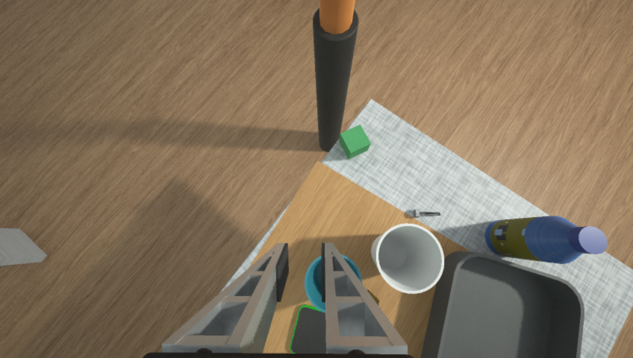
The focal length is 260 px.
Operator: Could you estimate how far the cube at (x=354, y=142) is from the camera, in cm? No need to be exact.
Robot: 43 centimetres
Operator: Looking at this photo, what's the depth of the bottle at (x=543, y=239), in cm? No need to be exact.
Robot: 32 centimetres
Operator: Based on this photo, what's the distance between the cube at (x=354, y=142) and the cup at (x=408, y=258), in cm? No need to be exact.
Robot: 21 centimetres
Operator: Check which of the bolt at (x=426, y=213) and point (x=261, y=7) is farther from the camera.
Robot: point (x=261, y=7)
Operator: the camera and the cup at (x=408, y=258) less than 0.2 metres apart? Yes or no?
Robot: no
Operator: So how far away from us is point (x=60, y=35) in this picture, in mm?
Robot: 1332 millimetres
